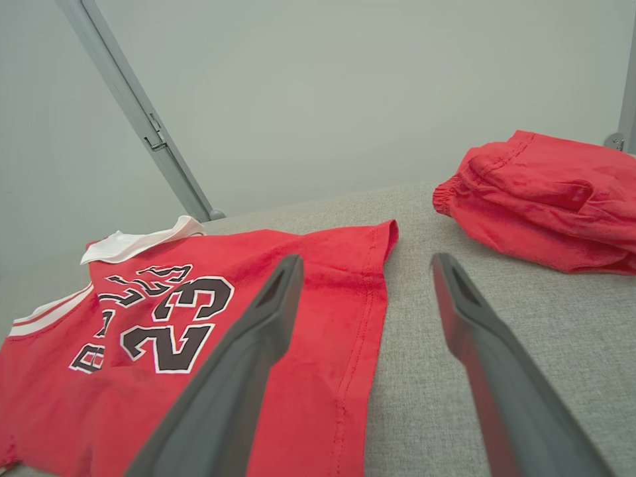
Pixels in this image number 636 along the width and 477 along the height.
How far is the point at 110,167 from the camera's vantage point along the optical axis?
82.7cm

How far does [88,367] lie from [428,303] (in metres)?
0.27

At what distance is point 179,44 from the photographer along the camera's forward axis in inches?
25.17

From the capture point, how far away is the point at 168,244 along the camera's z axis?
1.301 feet

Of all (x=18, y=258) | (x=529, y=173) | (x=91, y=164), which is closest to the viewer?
(x=529, y=173)

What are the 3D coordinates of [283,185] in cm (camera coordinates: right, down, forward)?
(-7.8, -12.2, 77.6)

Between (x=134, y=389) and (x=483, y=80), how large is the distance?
2.179 ft

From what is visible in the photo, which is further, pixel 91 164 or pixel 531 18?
pixel 91 164

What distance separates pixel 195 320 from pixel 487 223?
0.811 feet

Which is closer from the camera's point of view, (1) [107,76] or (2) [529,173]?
(2) [529,173]

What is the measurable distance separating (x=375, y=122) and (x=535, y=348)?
56.2 centimetres

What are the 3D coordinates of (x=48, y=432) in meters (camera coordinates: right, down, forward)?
(-0.179, 0.129, 0.228)

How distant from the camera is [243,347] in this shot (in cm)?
7.4

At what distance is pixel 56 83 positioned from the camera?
0.72 metres

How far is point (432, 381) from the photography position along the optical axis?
17.9 cm

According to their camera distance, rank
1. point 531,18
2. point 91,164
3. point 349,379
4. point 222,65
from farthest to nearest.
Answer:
point 91,164 > point 222,65 > point 531,18 > point 349,379

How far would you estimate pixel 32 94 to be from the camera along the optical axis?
29.45 inches

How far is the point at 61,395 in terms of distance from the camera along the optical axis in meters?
0.26

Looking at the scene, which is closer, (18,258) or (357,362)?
(357,362)

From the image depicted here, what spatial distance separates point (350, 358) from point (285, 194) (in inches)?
24.47

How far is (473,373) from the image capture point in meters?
0.07

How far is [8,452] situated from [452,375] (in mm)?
298

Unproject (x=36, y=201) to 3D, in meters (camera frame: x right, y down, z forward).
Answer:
(-0.748, -0.098, 0.935)
